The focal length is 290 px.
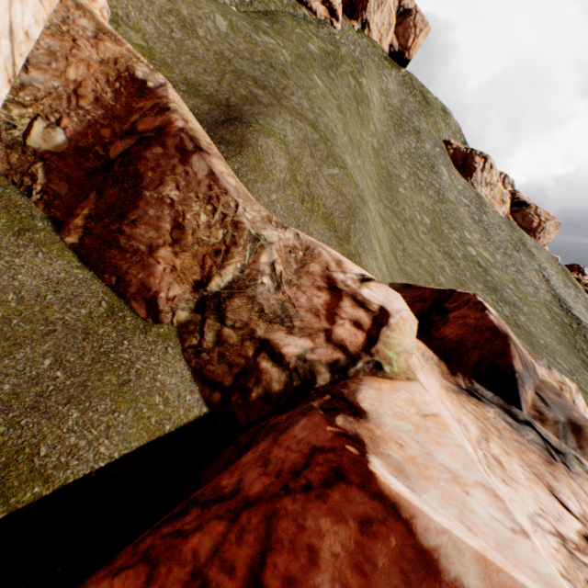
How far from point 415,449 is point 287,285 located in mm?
3993

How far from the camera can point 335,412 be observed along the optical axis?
14.1 feet

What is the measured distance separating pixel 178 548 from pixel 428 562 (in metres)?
2.32

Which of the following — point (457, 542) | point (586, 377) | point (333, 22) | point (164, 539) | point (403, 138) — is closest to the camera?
point (457, 542)

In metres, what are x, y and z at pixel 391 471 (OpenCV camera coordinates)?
(1.09, 1.98, 3.28)

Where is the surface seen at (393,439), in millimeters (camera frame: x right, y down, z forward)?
(1325, 1936, 3908)

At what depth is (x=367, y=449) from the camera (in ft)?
12.0

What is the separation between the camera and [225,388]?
522cm

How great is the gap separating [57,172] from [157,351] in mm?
4615

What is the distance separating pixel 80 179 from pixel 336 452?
24.2ft

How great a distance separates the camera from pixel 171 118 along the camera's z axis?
6602 millimetres

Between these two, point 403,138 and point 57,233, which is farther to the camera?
point 403,138

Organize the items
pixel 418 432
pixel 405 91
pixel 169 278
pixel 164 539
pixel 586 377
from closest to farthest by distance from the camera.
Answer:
pixel 164 539
pixel 418 432
pixel 169 278
pixel 586 377
pixel 405 91

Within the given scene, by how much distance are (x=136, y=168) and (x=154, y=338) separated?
359 centimetres

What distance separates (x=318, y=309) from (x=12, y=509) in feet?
17.2

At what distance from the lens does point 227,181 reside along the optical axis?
670cm

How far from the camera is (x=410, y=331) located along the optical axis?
6727mm

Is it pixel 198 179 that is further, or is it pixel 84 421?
pixel 198 179

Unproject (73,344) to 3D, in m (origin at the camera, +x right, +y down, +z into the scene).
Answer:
(-3.63, 0.82, 4.83)

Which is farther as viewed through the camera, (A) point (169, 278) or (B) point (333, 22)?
(B) point (333, 22)

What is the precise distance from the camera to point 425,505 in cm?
279

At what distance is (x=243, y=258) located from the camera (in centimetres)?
641

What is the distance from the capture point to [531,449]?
7.02 metres
